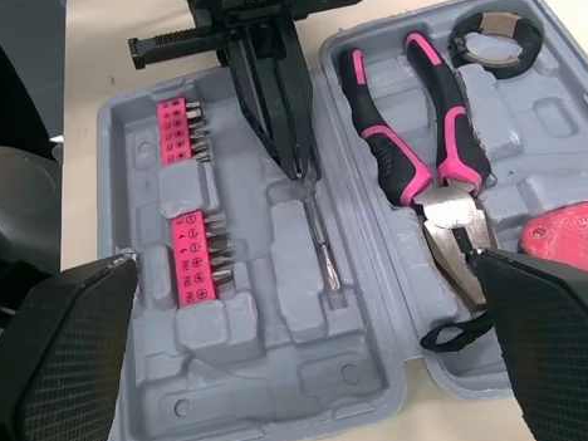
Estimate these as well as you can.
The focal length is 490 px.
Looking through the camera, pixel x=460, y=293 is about 20.9 centimetres away.
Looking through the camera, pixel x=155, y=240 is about 23.3 centimetres away.
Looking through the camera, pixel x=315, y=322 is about 20.4 centimetres away.
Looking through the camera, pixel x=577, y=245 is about 20.3 centimetres away.
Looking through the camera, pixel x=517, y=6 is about 27.1 centimetres away.
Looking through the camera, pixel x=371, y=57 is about 27.7 centimetres away.
